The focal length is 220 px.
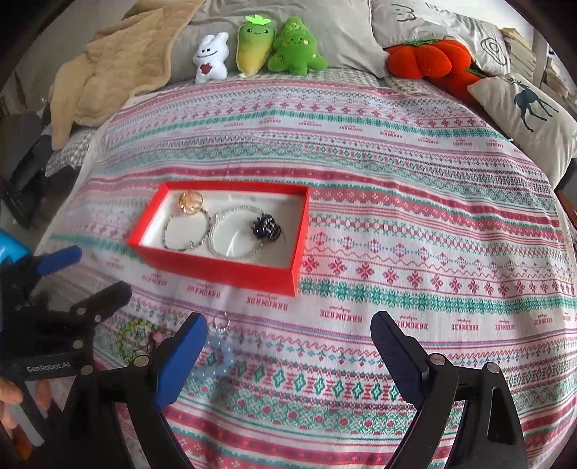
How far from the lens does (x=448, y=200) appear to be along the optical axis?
253 mm

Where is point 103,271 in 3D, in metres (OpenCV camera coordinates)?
(-0.257, 0.025, 0.228)

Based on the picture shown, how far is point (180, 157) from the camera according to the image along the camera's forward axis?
1.030 feet

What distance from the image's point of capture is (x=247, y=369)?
177mm

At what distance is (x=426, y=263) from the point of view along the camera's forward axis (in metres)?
0.211

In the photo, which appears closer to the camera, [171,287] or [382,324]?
[382,324]

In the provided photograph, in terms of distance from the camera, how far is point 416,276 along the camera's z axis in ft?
0.678

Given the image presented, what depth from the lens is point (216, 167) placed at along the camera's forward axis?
304mm

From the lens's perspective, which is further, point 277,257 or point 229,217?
point 229,217

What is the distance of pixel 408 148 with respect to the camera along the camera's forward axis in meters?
0.304

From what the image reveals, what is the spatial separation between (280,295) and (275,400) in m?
0.101

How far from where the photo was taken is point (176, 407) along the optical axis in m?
0.154

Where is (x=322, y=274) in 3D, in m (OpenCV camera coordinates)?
(0.033, 0.021, 0.219)

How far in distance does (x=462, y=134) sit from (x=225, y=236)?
1.407ft

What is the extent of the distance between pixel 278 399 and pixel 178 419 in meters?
0.101

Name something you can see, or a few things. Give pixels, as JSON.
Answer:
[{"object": "deer pillow", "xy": [530, 108]}, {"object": "silver ring", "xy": [221, 321]}]

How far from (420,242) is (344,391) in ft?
0.586

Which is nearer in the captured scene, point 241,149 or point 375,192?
point 375,192
